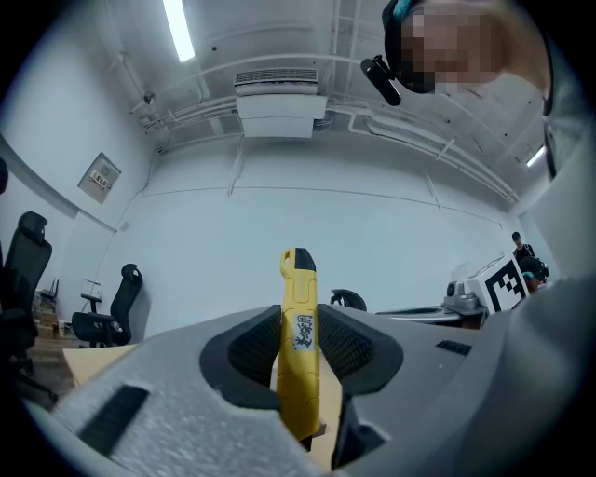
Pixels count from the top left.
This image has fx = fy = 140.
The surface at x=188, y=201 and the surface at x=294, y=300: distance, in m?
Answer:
1.893 metres
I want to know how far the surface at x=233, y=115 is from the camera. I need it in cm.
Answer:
167.0 centimetres
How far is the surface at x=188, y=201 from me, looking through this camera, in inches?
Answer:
55.7 inches
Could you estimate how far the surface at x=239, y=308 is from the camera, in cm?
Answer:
100.9 centimetres
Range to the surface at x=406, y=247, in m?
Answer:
1.165 metres
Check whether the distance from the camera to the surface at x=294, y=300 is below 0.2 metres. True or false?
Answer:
true
